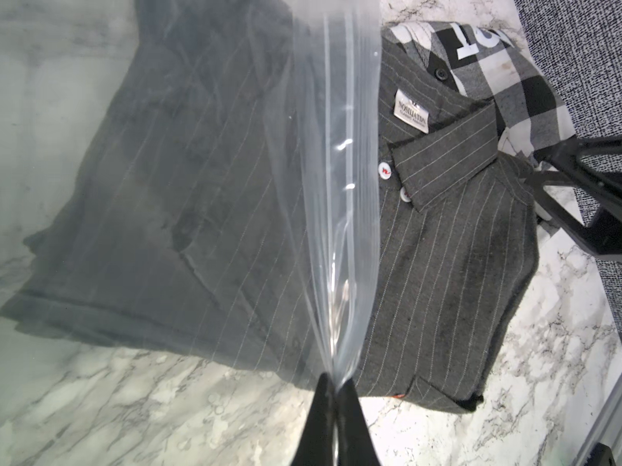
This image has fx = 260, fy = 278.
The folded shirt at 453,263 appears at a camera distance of 21.5 centimetres.
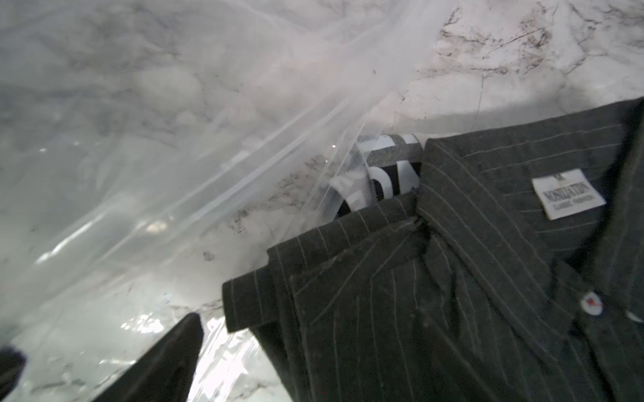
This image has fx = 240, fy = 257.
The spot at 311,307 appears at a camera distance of 11.3 centimetres.
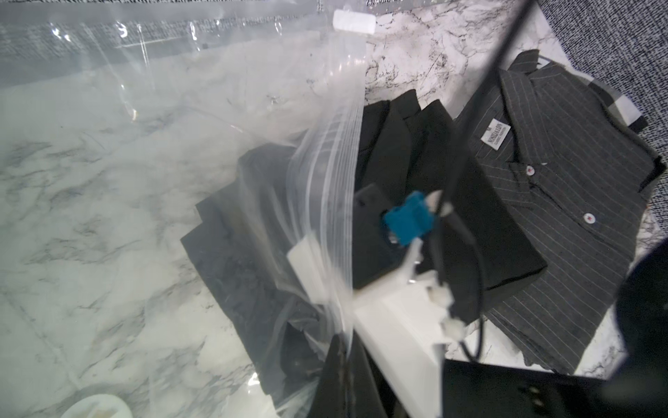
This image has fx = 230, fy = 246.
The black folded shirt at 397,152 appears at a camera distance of 24.2 centimetres.
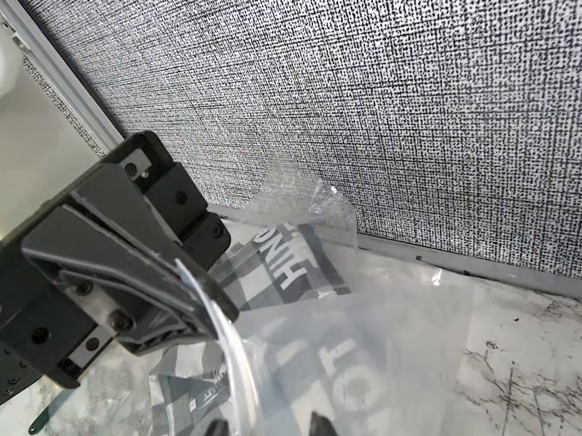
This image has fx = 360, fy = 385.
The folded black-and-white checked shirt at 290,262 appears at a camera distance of 43.8 centimetres.
